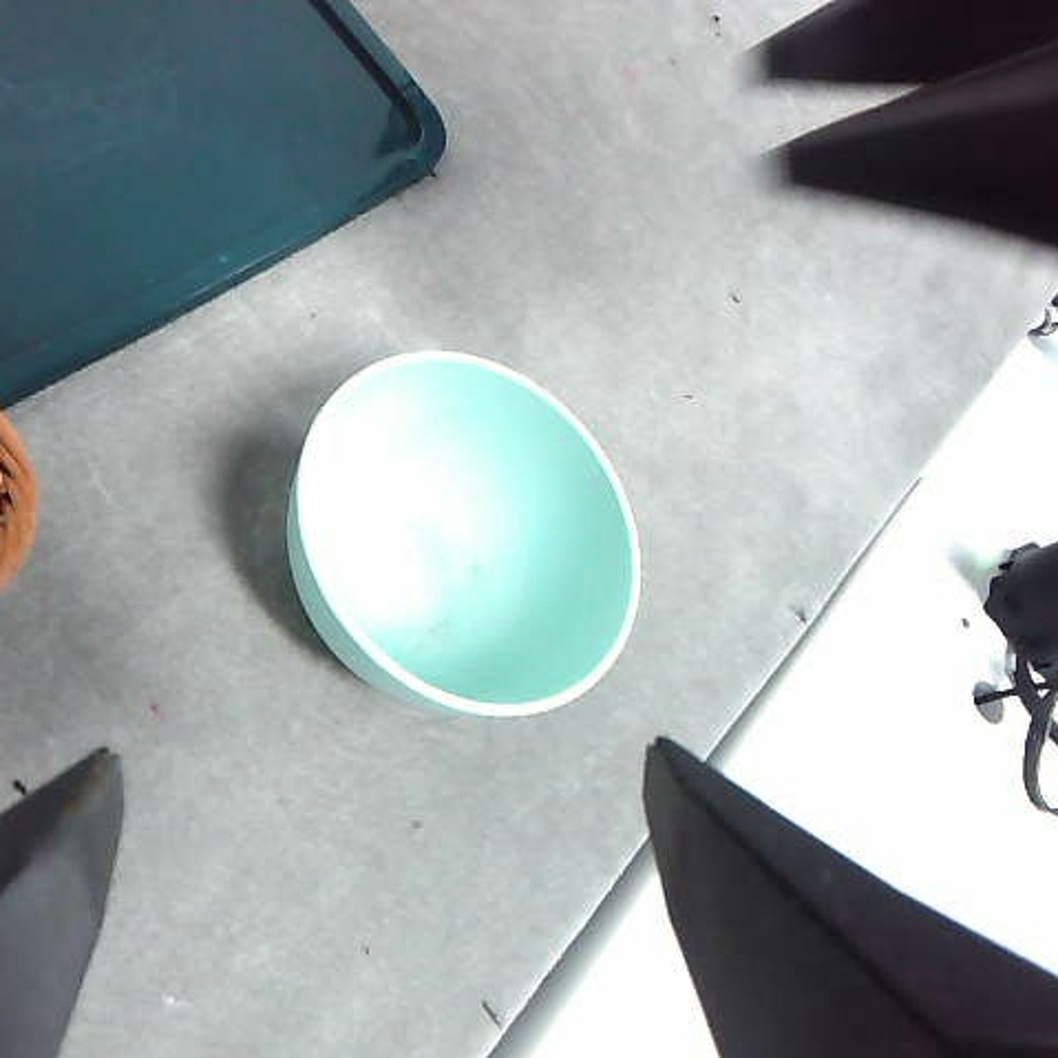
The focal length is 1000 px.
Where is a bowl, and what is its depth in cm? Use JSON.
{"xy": [467, 533], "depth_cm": 37.6}
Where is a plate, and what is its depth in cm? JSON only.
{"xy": [38, 155], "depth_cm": 35.1}
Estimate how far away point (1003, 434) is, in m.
0.548
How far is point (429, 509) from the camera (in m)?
0.373
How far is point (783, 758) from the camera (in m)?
0.400
